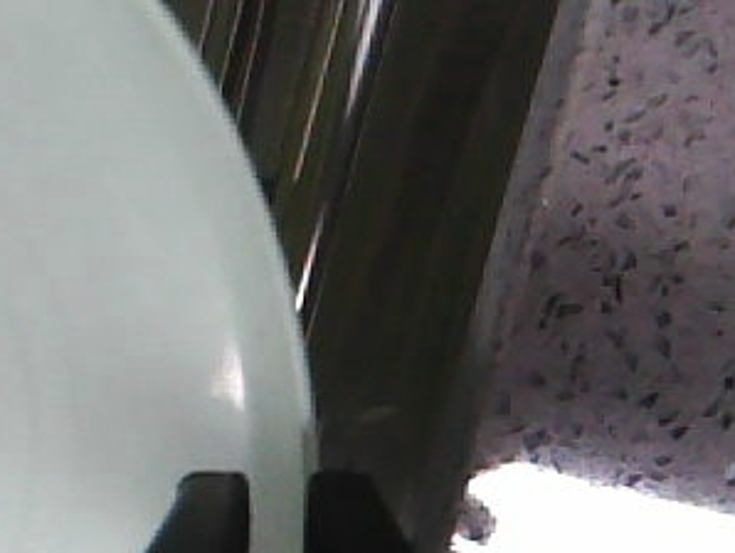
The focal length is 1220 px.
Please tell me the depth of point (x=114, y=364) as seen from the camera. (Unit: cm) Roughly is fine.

about 14 centimeters

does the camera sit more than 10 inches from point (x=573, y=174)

no

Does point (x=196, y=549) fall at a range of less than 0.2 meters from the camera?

yes

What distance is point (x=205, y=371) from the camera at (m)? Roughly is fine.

about 0.14 meters

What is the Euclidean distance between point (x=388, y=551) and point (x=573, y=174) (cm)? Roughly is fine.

about 7 centimeters

